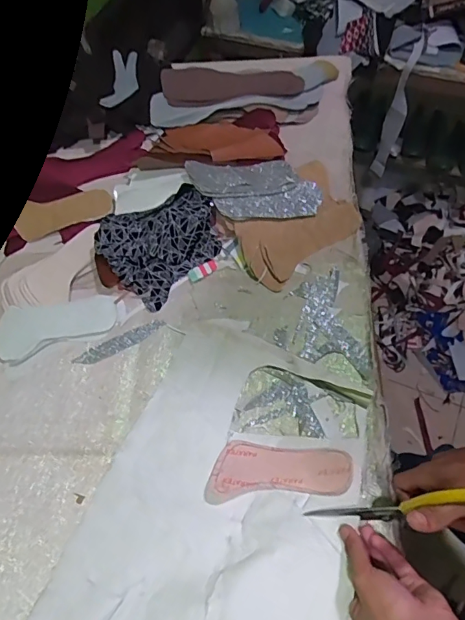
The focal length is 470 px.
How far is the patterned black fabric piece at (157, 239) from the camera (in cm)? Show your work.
Edge pixels: (116, 285), (209, 197)
Real size ≈ 19.4 cm
Size in pixels = sqrt((209 - 116)^2 + (285 - 197)^2) = 128 px
Distance from the camera = focal length * real size / size in pixels = 470 * 19.4 / 128 = 71.2 cm
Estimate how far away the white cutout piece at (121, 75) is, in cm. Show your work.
Edge pixels: (131, 51), (116, 106)
Real size ≈ 10.3 cm
Size in pixels = sqrt((131 - 116)^2 + (106 - 51)^2) = 57 px
Distance from the camera = focal length * real size / size in pixels = 470 * 10.3 / 57 = 84.9 cm
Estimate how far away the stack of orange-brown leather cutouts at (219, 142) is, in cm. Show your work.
Edge pixels: (153, 149), (284, 149)
Real size ≈ 22.4 cm
Size in pixels = 284 - 153 = 131 px
Distance from the camera = focal length * real size / size in pixels = 470 * 22.4 / 131 = 80.4 cm
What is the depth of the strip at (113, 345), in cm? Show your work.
Edge pixels: (75, 363), (165, 323)
Real size ≈ 14.1 cm
Size in pixels = sqrt((165 - 75)^2 + (363 - 323)^2) = 98 px
Distance from the camera = focal length * real size / size in pixels = 470 * 14.1 / 98 = 67.6 cm
